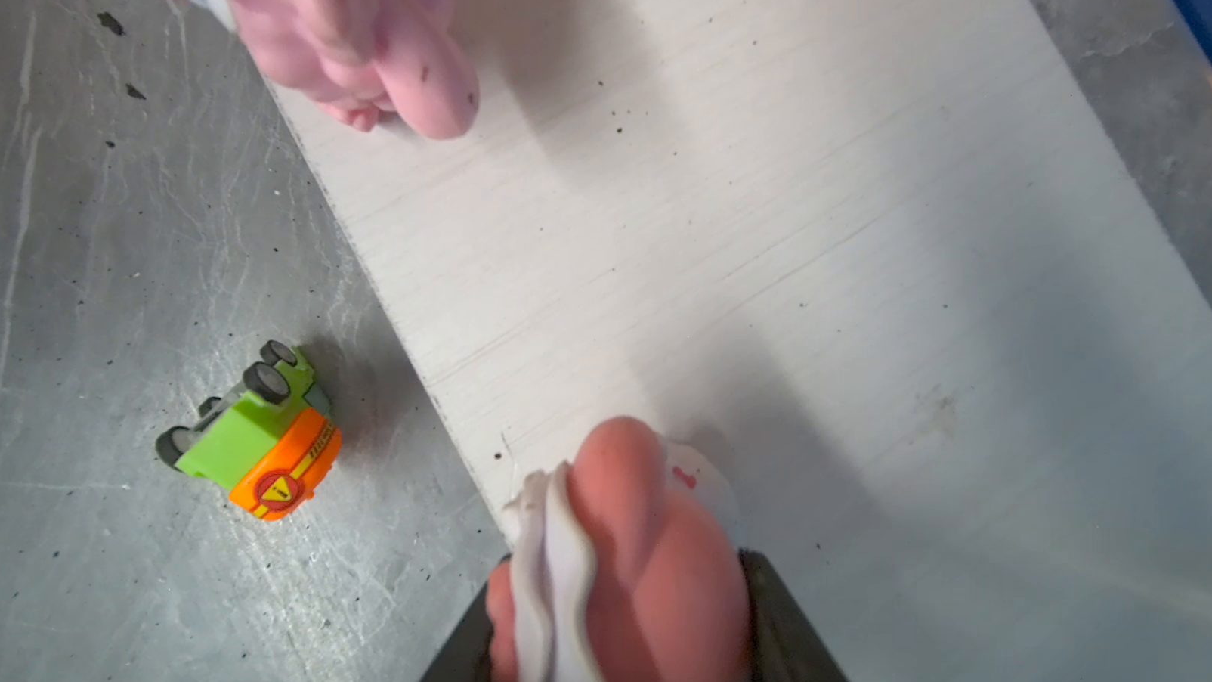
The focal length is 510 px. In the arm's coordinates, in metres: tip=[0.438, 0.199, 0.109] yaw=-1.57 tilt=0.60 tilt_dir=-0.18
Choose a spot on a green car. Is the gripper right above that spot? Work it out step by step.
Green car: pixel (254, 439)
Going straight down, the gripper lands at: (627, 580)
Error right in the image ≈ -0.095 m
Error up in the image ≈ 0.018 m
Image right, in the arm's axes = (cos(yaw), sin(yaw)) = (cos(-1.57), sin(-1.57)) = (0.001, -1.000)
Image up, in the arm's axes = (-sin(yaw), cos(yaw)) = (1.000, 0.001)
Move = error right × image right + error up × image up = -0.095 × (0.001, -1.000) + 0.018 × (1.000, 0.001) = (0.018, 0.095) m
Goal = tip + move = (0.438, 0.199) + (0.018, 0.095) = (0.456, 0.294) m
Distance to move = √(0.018² + 0.095²) = 0.097 m
Lined up (within 0.02 m)? 0.097 ≥ 0.02, so no
